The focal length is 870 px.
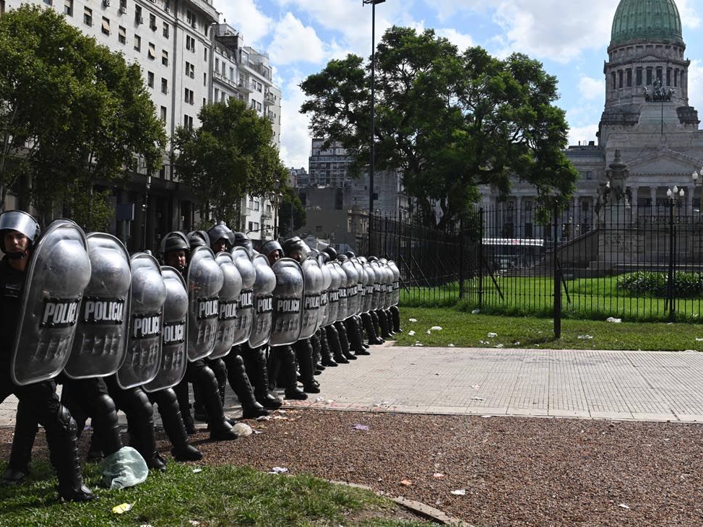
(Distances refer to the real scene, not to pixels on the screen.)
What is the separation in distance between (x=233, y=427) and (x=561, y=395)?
410 centimetres

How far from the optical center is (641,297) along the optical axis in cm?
2733

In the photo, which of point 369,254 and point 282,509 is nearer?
point 282,509

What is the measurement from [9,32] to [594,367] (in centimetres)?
2982

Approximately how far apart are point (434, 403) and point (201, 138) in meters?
46.9

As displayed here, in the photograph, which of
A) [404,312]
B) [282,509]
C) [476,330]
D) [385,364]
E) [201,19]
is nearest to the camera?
[282,509]

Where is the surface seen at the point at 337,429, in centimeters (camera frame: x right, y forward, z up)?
(-12, 762, -146)

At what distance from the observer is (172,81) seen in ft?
203

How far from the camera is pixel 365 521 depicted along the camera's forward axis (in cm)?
488

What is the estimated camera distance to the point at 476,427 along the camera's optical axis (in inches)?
306

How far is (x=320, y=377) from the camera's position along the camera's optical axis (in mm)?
11020

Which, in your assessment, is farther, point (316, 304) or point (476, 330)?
point (476, 330)

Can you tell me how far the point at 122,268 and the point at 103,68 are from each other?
1483 inches

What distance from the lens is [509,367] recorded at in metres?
12.2

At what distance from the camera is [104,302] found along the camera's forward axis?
524 centimetres

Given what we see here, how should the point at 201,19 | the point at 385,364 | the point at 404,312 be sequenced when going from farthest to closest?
the point at 201,19 → the point at 404,312 → the point at 385,364

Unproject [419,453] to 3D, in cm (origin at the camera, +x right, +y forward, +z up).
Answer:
(53, 674, -148)

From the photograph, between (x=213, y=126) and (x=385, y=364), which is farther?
(x=213, y=126)

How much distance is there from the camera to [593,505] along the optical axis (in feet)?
17.7

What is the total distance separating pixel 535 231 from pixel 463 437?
63.5 m

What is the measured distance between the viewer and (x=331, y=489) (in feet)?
17.9

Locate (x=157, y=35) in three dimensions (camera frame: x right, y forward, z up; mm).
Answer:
(-13383, 59885, 15754)

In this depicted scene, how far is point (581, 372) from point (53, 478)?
25.8 feet
